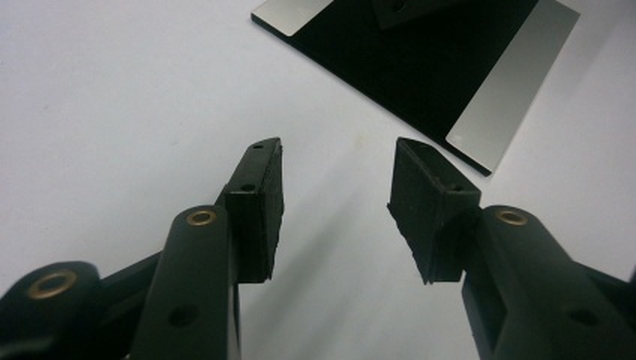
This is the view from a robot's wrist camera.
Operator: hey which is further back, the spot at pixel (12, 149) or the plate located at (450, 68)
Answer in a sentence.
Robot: Between the plate located at (450, 68) and the spot at pixel (12, 149), the one that lies farther from the camera is the plate located at (450, 68).
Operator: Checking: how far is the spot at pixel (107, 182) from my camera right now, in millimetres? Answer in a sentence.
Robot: The distance between the lens and the spot at pixel (107, 182) is 142 mm.
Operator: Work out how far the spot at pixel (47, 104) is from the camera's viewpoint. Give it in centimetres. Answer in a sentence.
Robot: The depth of the spot at pixel (47, 104) is 15.4 cm.
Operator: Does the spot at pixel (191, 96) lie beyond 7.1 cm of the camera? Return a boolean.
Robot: true
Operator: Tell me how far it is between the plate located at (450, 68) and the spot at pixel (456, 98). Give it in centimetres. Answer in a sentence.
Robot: As the crow flies, the plate located at (450, 68) to the spot at pixel (456, 98) is 2.1 cm.
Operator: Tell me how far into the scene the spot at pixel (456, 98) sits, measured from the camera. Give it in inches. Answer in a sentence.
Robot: The distance from the camera to the spot at pixel (456, 98) is 7.2 in.
